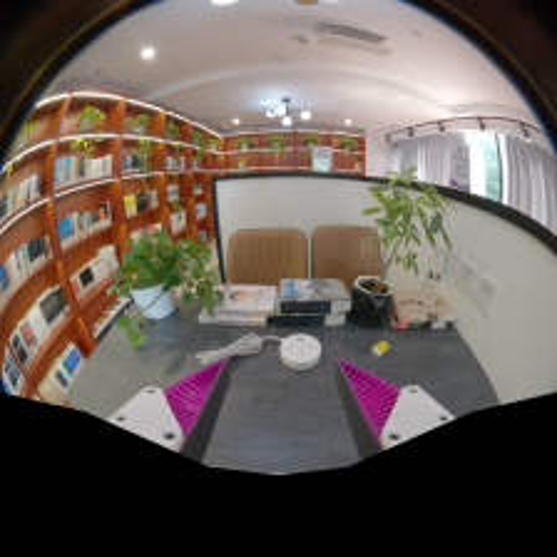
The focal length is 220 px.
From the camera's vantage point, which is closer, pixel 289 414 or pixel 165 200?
pixel 289 414

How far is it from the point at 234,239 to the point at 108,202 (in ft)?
4.809

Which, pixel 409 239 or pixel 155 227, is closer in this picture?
pixel 409 239

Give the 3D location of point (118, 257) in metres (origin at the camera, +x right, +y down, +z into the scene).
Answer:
(-1.618, -0.206, 1.735)

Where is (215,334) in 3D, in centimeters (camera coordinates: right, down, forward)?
(-18.4, 16.3, 59.6)

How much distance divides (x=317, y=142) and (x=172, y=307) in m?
4.714

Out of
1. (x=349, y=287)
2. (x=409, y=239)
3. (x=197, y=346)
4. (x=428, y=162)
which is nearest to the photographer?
(x=409, y=239)

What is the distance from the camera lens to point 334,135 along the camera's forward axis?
12.871 ft

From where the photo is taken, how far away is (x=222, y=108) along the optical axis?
2357 mm

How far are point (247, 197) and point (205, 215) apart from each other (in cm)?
265.6

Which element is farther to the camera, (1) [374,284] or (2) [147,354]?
(1) [374,284]

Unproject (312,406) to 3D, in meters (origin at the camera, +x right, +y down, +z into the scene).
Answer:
(0.067, 0.262, 0.384)

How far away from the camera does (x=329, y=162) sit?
1.451 metres

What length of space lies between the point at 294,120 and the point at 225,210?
3.516 meters

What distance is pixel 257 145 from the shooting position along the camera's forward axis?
13.705 feet

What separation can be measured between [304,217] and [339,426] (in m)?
1.447

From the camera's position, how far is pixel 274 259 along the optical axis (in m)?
1.115

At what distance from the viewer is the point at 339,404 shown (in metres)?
0.383

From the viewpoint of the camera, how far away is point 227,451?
0.947 ft

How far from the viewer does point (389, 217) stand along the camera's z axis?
546 mm

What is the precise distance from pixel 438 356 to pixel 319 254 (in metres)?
0.799

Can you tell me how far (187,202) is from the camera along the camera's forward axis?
308.6cm

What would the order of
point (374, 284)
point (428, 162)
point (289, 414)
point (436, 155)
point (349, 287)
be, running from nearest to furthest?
point (289, 414)
point (374, 284)
point (349, 287)
point (436, 155)
point (428, 162)
